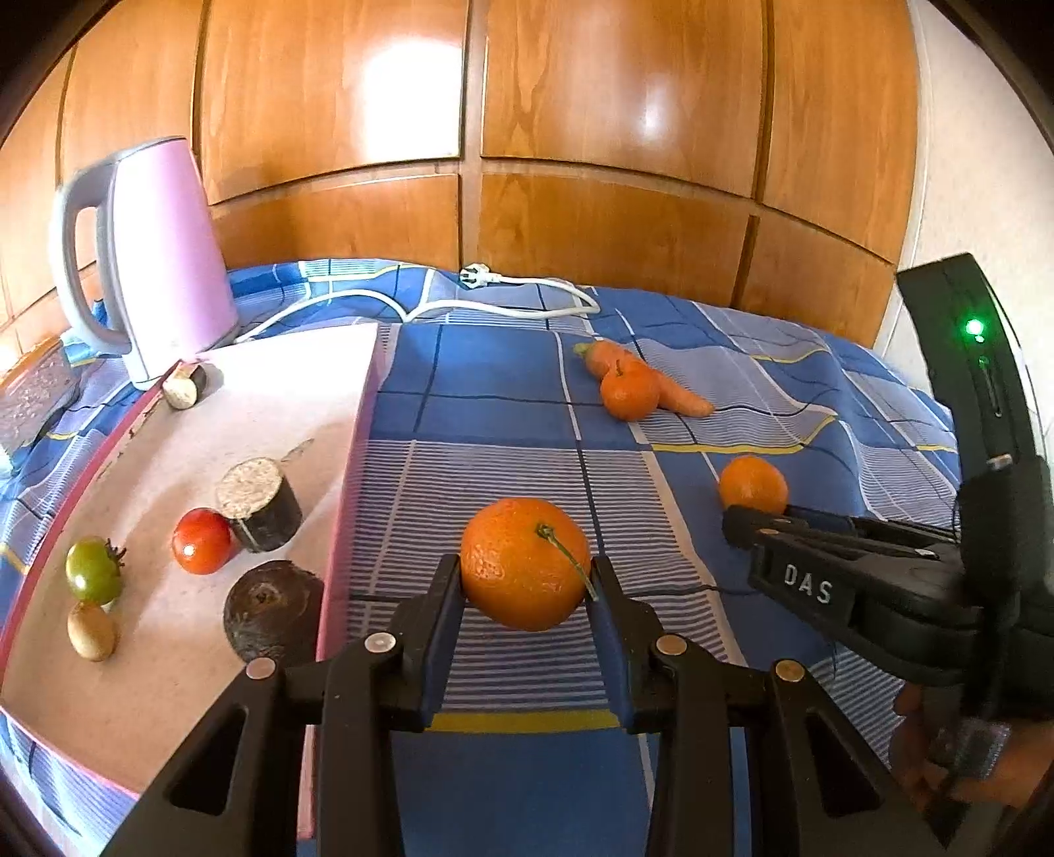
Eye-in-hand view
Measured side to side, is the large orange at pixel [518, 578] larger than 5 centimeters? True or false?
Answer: False
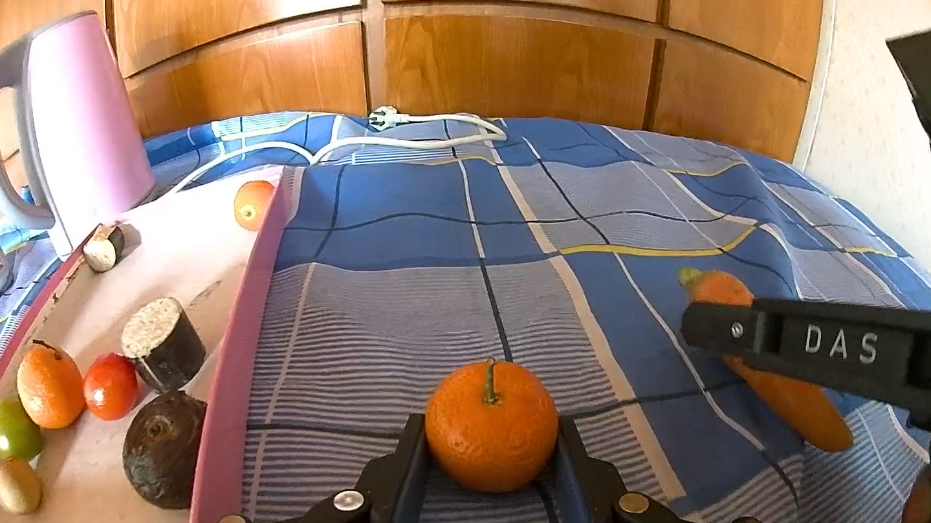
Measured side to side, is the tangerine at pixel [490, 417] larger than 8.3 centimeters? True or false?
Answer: False
